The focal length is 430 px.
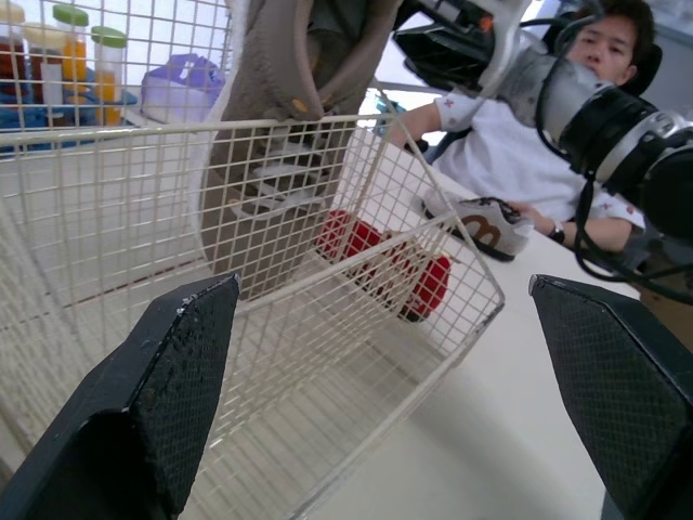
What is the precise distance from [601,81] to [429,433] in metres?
0.29

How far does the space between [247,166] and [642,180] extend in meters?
0.26

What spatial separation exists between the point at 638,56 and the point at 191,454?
117.7cm

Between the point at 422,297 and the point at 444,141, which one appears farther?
the point at 444,141

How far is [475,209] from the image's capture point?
23.39 inches

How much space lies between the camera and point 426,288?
396 millimetres

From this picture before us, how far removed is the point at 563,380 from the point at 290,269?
264 millimetres

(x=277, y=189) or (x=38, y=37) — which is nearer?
(x=277, y=189)

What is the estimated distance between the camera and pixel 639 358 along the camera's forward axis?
0.06 metres

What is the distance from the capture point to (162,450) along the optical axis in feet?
0.21

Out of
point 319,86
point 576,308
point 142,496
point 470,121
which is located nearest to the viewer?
point 142,496

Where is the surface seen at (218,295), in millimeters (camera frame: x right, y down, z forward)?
(-26, 7, 88)

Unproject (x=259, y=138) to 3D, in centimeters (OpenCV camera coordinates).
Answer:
(-4.8, -6.7, 23.3)

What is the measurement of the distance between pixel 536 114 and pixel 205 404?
336 mm

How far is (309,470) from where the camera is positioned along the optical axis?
0.27 metres

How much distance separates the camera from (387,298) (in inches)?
14.59

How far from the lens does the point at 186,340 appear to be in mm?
71

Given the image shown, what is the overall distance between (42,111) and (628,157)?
528 millimetres

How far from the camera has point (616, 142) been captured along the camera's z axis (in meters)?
0.29

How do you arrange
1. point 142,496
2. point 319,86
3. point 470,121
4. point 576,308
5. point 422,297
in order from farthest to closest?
point 470,121 → point 422,297 → point 319,86 → point 576,308 → point 142,496

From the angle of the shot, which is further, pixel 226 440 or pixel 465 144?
pixel 465 144

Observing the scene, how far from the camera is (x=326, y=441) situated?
0.29m

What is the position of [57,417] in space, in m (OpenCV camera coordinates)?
(-0.038, 0.021, 0.055)
